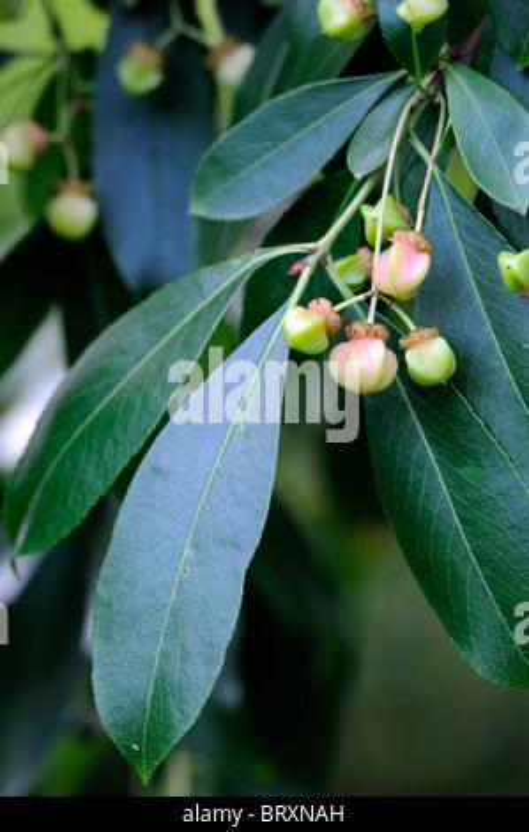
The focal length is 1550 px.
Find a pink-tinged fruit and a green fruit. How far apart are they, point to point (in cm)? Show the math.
Pink-tinged fruit: at (363, 360), depth ≈ 27.0 cm
Green fruit: at (429, 358), depth ≈ 27.3 cm
Offset in the image plane ≈ 1.2 cm
Depth offset = 27.3 - 27.0 = 0.3 cm
Total distance = sqrt(offset in the image plane^2 + depth offset^2) = sqrt(1.2^2 + 0.3^2) = 1.2 cm
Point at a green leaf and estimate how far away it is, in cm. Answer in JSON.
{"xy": [186, 558], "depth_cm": 28.0}
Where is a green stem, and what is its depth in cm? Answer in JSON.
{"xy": [388, 183], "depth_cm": 27.0}
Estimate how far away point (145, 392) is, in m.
0.306
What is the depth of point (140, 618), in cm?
28.0
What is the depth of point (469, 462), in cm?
28.5
